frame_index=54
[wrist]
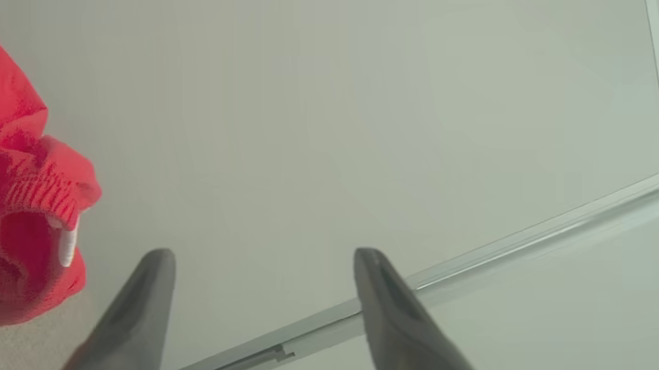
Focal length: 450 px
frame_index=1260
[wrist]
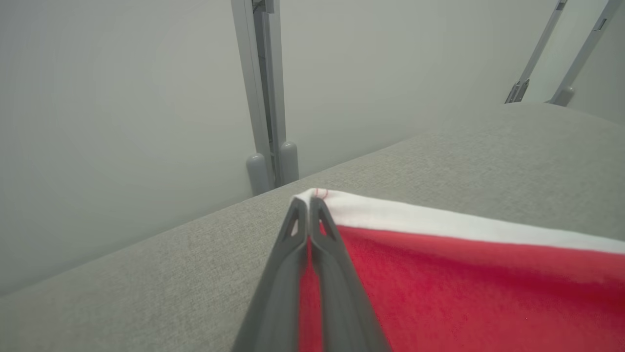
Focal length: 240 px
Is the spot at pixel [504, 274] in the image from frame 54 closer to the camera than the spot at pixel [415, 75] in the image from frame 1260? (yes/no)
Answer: no
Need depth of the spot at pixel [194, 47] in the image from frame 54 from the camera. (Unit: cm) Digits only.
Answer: 62.1
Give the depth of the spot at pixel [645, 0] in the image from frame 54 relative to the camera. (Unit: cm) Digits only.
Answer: 72.2
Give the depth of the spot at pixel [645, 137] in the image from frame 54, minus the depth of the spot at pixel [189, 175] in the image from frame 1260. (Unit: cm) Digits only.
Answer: 37.3
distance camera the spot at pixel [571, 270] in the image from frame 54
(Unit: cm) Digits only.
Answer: 81.7
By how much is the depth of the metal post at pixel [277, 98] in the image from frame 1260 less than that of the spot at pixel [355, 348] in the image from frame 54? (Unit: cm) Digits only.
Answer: 36.0
